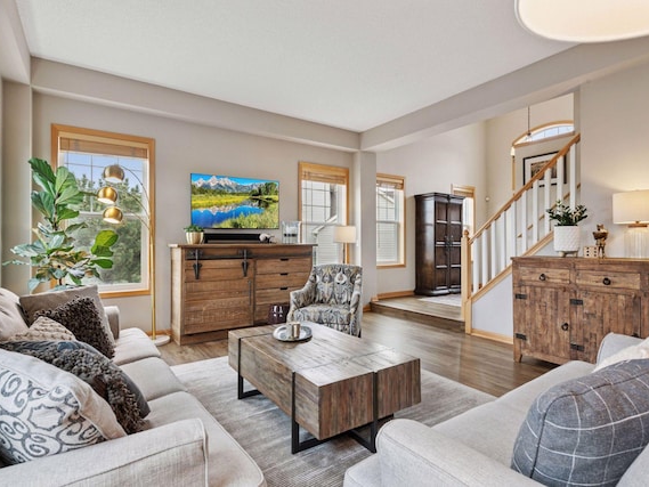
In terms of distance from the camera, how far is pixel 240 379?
8.87ft

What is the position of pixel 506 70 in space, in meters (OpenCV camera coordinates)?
(1.87, -1.78, 3.78)

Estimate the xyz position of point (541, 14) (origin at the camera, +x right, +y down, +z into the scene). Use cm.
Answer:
(91, -96, 154)

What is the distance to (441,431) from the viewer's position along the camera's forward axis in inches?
54.9

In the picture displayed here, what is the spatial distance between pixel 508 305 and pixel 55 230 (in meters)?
4.65

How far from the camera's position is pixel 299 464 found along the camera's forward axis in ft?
6.34

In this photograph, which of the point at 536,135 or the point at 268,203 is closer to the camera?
the point at 268,203

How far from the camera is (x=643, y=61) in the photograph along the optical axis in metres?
3.06

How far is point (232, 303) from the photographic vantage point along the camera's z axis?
14.7ft

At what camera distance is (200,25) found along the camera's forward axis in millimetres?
3007

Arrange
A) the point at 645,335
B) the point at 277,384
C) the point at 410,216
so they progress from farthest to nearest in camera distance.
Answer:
the point at 410,216 → the point at 645,335 → the point at 277,384

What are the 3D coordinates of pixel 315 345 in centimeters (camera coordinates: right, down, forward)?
(-6, 69, 254)

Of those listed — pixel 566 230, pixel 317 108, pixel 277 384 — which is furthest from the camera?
pixel 317 108

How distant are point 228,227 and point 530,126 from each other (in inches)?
239

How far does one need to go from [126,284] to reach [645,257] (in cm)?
518

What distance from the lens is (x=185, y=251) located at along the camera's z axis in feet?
13.7

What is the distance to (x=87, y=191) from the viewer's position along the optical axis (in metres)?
4.14

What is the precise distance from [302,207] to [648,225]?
4.11 m

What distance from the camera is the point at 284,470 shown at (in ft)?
6.18

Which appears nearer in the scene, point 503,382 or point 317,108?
point 503,382

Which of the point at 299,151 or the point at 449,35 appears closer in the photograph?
the point at 449,35

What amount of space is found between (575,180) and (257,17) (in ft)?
11.1

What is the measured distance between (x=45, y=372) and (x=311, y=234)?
5.05m
